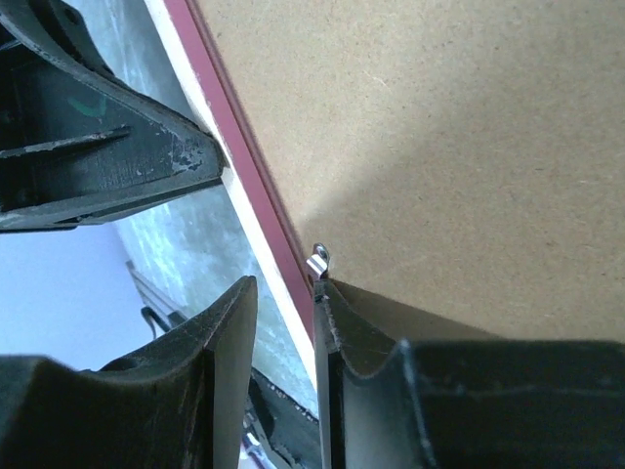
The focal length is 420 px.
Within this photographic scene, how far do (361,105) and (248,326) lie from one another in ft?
0.233

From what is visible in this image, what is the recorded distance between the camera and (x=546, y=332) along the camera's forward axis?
0.087 m

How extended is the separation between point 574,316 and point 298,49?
8.8cm

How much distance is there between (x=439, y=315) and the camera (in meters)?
0.111

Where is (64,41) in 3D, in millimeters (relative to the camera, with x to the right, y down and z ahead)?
(-103, -80, 172)

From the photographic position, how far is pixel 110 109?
0.490 feet

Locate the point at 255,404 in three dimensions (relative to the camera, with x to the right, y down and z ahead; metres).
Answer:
(-0.045, 0.133, 0.332)

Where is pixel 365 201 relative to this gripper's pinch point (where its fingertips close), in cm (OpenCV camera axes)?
(2.4, -2.7, -3.3)

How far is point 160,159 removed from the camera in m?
0.148

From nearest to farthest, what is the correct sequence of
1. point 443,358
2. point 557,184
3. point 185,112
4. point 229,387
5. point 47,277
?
point 443,358, point 557,184, point 229,387, point 185,112, point 47,277

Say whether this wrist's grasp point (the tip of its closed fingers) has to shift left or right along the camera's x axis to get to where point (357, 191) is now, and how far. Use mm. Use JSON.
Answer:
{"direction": "right", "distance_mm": 22}

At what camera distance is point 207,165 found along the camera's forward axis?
14.5 cm

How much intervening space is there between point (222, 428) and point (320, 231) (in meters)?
0.070

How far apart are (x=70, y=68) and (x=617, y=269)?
167 mm

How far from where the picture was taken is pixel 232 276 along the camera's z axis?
0.264 m

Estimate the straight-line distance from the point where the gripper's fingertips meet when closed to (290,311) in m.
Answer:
0.021

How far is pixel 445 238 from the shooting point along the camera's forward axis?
0.325ft

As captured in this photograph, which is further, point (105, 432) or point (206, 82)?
point (206, 82)

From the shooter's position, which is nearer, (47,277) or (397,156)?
(397,156)

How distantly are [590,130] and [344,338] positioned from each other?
57 millimetres

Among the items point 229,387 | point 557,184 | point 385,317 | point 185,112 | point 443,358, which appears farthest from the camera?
point 185,112

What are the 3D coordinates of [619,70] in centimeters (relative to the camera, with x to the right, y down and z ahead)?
(4.3, -2.3, 5.9)

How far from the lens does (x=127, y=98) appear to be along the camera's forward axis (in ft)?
0.481

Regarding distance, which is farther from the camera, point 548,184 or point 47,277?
point 47,277

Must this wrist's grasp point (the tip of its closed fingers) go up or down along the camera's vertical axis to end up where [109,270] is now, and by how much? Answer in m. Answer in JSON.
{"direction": "down", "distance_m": 0.035}

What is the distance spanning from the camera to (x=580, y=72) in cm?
6.3

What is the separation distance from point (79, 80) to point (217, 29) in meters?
0.055
